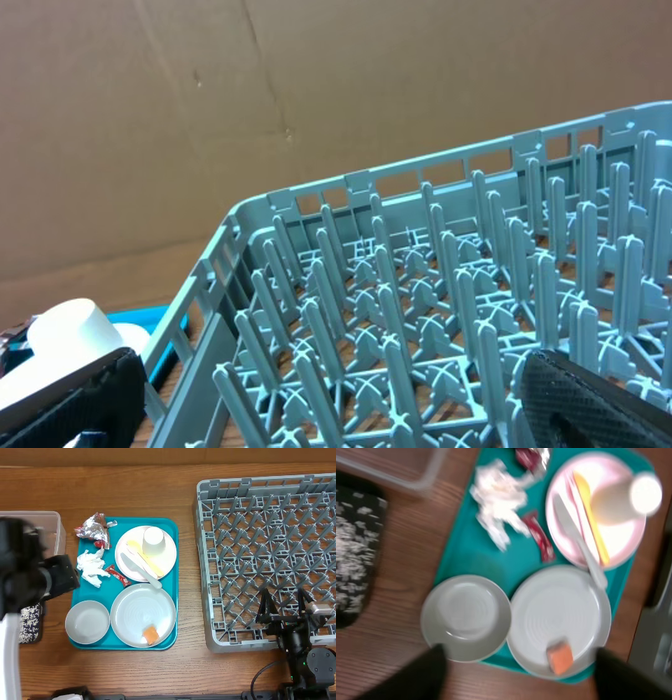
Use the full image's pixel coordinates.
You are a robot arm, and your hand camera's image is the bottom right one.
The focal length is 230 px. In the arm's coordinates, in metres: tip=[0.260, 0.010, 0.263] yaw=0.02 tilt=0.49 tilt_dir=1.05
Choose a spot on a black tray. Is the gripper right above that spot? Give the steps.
Black tray: pixel (338, 616)
Where the gripper would land: (474, 589)
Error right in the picture ~ -0.185 m
Error up in the picture ~ -0.034 m
Picture right, in the arm's axes = (cos(yaw), sin(yaw)) = (cos(0.02), sin(0.02)) = (1.000, 0.020)
Picture up, in the arm's axes = (-sin(yaw), cos(yaw)) = (-0.020, 1.000)
Move = error right * picture right + error up * picture up = -0.185 * (1.000, 0.020) + (-0.034) * (-0.020, 1.000) = (-0.184, -0.038) m
Goal = tip + move = (0.260, 0.010) + (-0.184, -0.038) = (0.076, -0.028) m
Length of the move = sqrt((-0.184)**2 + (-0.038)**2) = 0.188 m
Lined up (within 0.02 m)? 0.188 >= 0.02, so no
